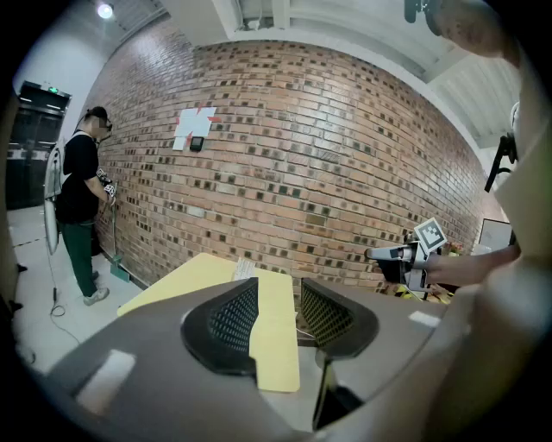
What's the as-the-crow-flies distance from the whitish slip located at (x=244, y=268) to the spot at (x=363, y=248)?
729 millimeters.
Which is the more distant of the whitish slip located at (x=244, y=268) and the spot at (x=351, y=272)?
The spot at (x=351, y=272).
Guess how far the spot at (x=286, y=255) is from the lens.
764 millimeters.
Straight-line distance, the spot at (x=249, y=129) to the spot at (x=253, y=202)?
434 millimeters.
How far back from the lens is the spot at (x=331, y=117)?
622 millimeters.
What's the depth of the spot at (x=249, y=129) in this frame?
659 millimeters.
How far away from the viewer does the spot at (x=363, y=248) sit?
737 millimeters.
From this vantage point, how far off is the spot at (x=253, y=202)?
725 millimeters.
